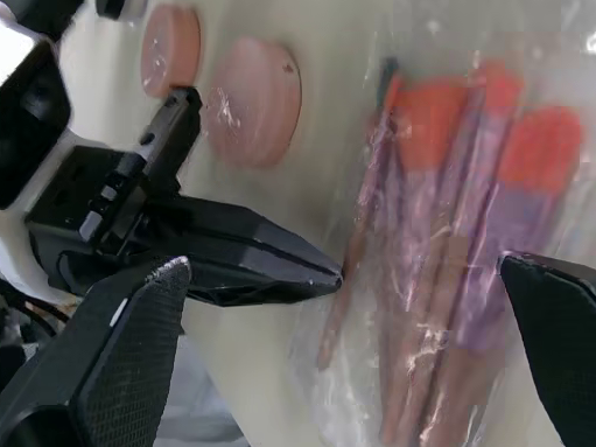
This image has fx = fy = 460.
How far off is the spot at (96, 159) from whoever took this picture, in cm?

It's 15.4 cm away.

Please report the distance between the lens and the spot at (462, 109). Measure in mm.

Estimated at 116 mm.

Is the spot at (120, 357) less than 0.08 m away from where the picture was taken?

Yep

